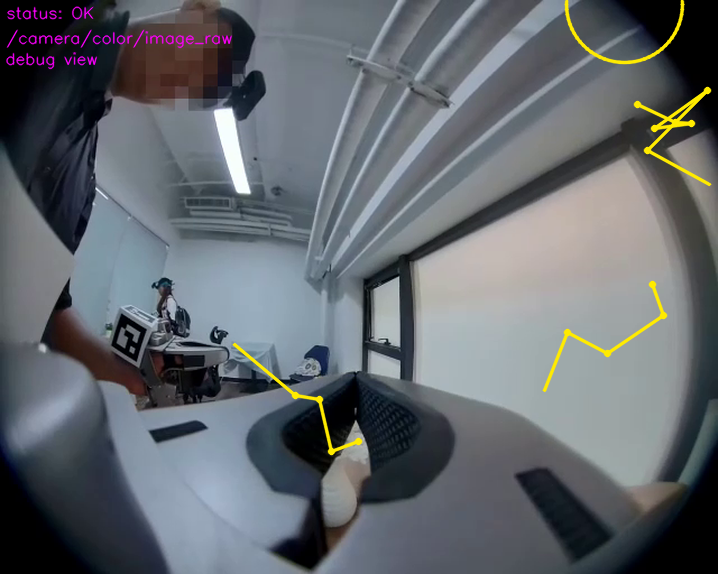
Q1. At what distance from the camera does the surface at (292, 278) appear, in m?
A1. 2.90 metres

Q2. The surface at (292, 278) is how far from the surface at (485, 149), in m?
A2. 2.98 metres

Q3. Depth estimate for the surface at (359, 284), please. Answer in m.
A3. 2.30 metres

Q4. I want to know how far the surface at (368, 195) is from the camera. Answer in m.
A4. 1.01 metres

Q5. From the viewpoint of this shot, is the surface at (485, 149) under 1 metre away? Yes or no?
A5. yes

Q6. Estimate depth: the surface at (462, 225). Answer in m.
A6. 0.91 metres

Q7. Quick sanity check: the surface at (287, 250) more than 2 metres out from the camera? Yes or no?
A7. yes

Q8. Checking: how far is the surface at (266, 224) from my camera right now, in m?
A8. 2.53 metres

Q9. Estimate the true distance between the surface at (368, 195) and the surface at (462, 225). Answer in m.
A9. 0.62 metres

